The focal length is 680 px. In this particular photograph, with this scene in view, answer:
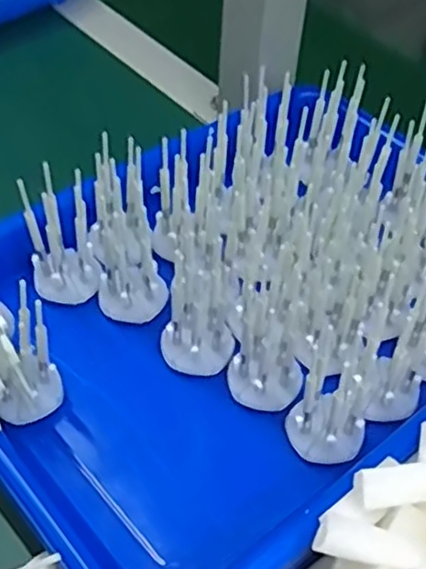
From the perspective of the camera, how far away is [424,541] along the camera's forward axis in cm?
26.8

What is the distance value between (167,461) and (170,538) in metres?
0.042

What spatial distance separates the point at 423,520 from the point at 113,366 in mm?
181

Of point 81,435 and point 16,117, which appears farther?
point 16,117

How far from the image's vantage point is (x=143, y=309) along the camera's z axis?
1.269ft

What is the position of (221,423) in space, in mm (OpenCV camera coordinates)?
(4, 73, 349)

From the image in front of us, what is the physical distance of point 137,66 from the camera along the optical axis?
2.216 ft

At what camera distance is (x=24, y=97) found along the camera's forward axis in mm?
634

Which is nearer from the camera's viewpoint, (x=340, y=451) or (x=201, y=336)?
(x=340, y=451)

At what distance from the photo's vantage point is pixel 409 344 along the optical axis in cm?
36.3

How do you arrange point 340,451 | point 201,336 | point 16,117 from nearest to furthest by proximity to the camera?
point 340,451
point 201,336
point 16,117

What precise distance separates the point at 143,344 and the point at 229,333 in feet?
0.172

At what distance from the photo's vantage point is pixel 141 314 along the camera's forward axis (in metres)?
0.386

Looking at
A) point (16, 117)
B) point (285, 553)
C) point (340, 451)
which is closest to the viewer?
point (285, 553)

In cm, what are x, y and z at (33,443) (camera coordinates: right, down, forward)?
(-8.8, 7.8, 32.8)

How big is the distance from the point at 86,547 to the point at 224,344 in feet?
0.414

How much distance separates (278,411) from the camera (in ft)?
1.145

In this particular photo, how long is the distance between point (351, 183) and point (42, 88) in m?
0.334

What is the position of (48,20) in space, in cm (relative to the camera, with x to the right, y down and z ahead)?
(-14.8, -23.1, 66.3)

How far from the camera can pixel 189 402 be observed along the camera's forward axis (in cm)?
35.7

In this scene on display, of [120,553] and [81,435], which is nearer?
[120,553]

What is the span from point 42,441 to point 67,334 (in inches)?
2.82

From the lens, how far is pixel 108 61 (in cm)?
66.3
